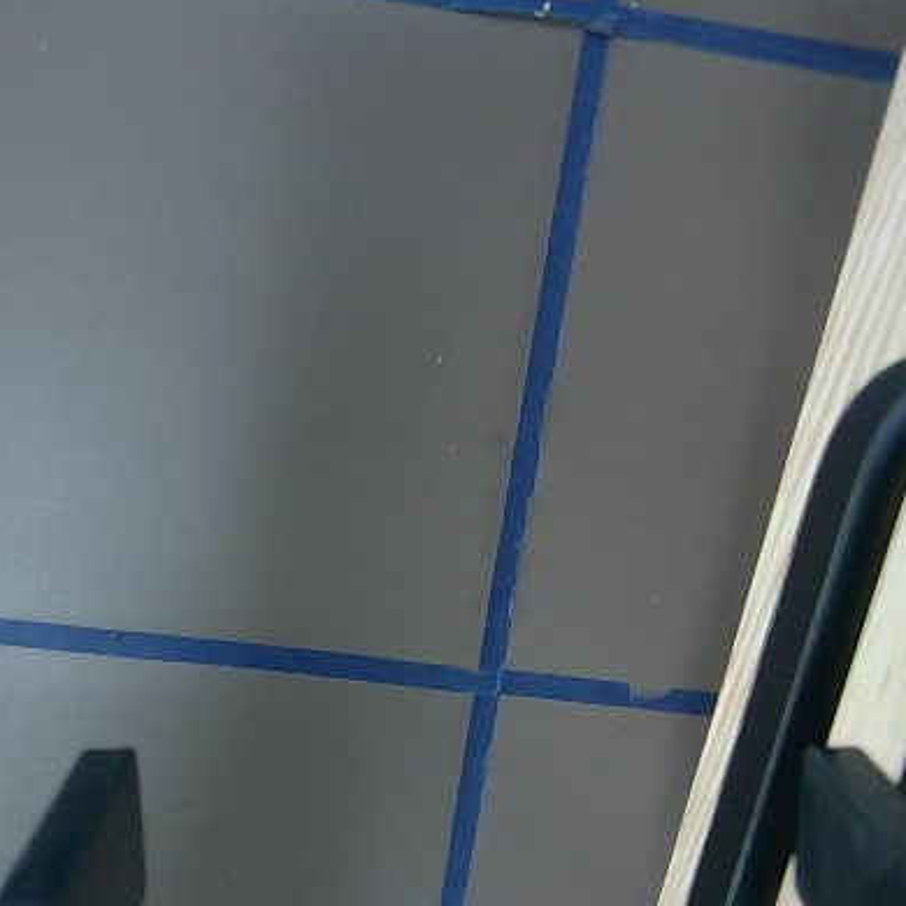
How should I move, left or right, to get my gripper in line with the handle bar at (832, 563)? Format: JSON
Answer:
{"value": "right"}
